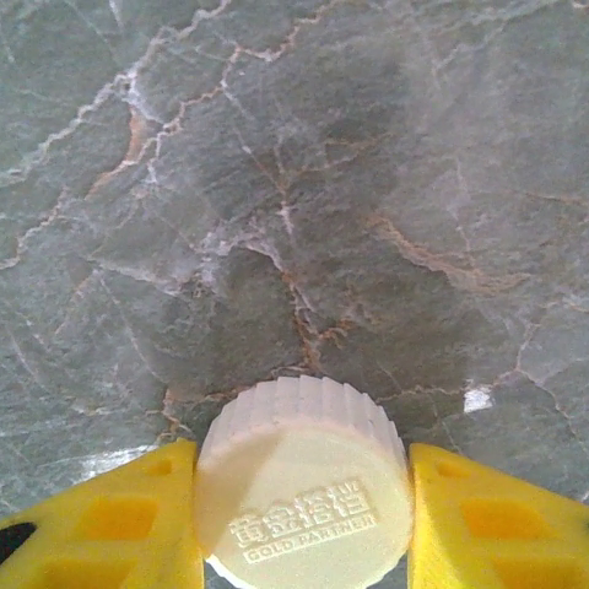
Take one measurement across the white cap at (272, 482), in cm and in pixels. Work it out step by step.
Actual size ≈ 3.5 cm
Edges: (195, 482), (409, 482)
Size in the image = 409 - 195 = 214 px
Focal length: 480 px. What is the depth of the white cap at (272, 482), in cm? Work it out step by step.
Distance from the camera = focal length · actual size / size in the image = 480 · 3.5 / 214 = 7.9 cm
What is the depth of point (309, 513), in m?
0.085
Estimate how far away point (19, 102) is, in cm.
7.7
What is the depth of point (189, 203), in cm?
8.2
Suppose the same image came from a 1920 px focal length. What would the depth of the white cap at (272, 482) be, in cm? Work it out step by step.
Distance from the camera = focal length · actual size / size in the image = 1920 · 3.5 / 214 = 31.4 cm
